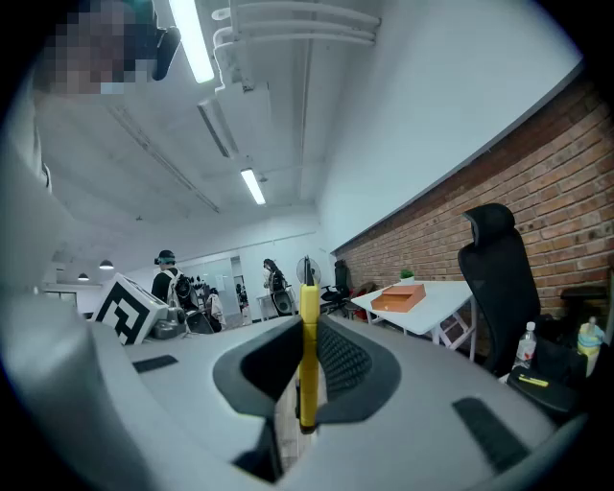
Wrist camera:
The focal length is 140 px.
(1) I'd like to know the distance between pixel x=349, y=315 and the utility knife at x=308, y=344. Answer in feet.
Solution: 9.4 ft
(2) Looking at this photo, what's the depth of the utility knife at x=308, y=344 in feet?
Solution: 0.3 ft
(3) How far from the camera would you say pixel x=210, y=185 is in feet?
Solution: 9.5 ft
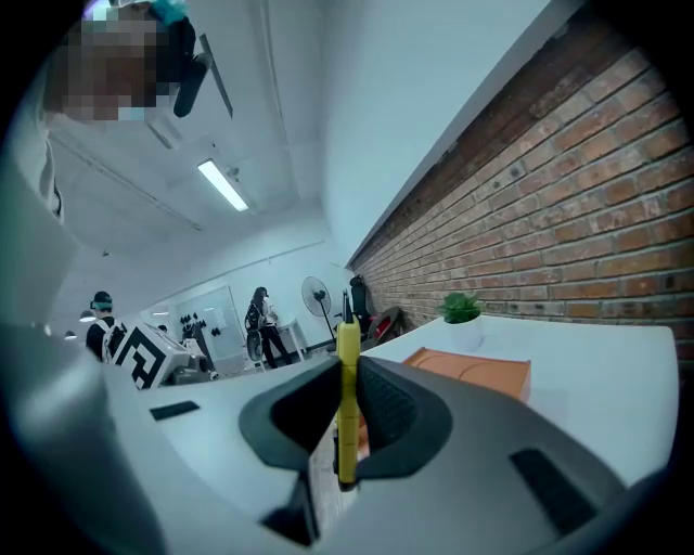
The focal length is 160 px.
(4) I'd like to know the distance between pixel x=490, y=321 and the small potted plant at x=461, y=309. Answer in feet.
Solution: 0.8 ft
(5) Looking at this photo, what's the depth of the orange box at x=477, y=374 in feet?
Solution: 0.7 ft
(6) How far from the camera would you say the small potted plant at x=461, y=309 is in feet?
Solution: 1.2 ft
